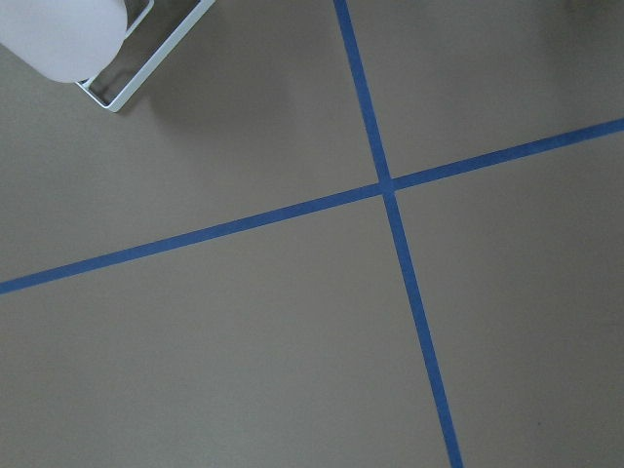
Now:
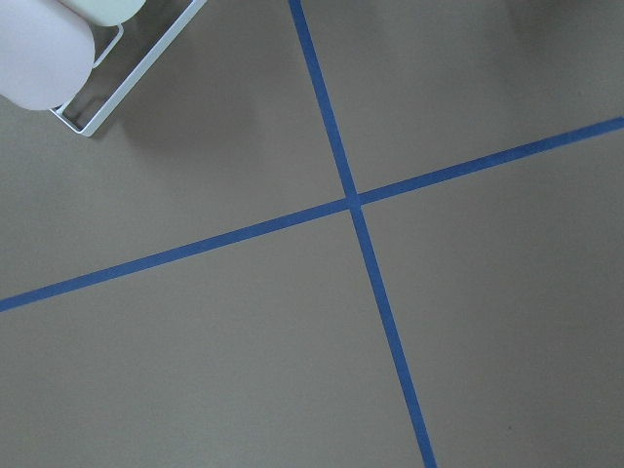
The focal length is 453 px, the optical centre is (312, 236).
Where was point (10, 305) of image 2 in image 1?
[32, 282]
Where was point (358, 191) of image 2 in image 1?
[392, 176]
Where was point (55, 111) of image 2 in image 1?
[81, 85]
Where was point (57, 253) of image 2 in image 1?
[80, 231]
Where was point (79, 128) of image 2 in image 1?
[106, 103]
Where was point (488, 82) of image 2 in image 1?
[535, 64]
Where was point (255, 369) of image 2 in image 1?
[279, 356]
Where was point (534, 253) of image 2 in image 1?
[576, 246]
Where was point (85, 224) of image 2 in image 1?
[109, 202]
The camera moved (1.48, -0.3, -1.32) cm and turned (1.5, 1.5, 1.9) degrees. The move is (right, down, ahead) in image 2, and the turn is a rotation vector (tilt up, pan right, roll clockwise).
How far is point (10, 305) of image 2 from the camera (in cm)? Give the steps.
In image 1: (32, 282)
Lens distortion: small
With the camera's turn undone = (32, 282) rotated by (-1.5, -1.5, -1.9) degrees = (16, 305)
Shift in x = 16 - 10 = 6 px, too small to triangulate
Depth ≈ 39.8 cm
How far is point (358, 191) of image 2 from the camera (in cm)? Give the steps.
In image 1: (392, 176)
Lens distortion: small
With the camera's turn undone = (392, 176) rotated by (-1.5, -1.5, -1.9) degrees = (378, 186)
Shift in x = 378 - 358 = 20 px
Pixels from centre = 378 - 312 = 66 px
Depth = (focal length * move right - pixels from centre * move ahead) / shift = (453 * 1.48 - 66 * (-1.32)) / 20 = (670.44 - (-87.12)) / 20 = 757.56 / 20 = 37.9 cm
